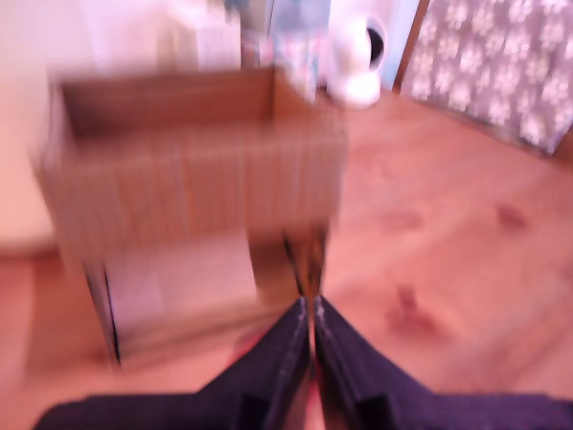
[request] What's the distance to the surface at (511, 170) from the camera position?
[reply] 550 millimeters
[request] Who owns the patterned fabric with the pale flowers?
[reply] I can't tell from the photo who owns the fabric.
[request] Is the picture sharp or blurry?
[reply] The picture is blurry.
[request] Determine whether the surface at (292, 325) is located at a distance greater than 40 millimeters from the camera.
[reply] Yes
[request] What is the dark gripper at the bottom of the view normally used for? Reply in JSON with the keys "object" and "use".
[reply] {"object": "gripper", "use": "grasping and holding things"}
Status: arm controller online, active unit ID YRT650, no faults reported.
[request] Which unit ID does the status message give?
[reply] The status message gives the unit ID YRT650.
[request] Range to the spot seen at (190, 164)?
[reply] 205 millimeters
